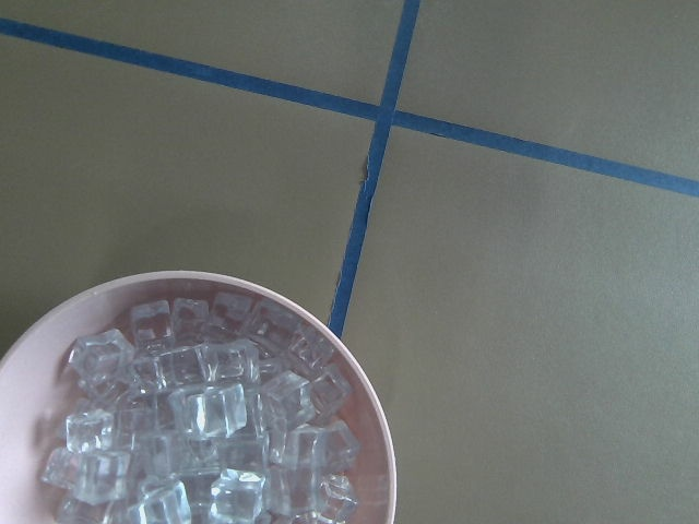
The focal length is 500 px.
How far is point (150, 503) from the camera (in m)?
0.27
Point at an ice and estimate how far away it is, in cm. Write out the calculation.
Location: (236, 491)
Edge pixels: (212, 496), (262, 498)
Size in the image = sqrt((262 - 212)^2 + (498 - 496)^2) = 50 px
Real size: about 2.7 cm
Distance from the camera = focal length * real size / size in the image = 500 * 2.7 / 50 = 27.0 cm
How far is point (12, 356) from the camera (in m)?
0.23
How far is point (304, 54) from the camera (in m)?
0.33
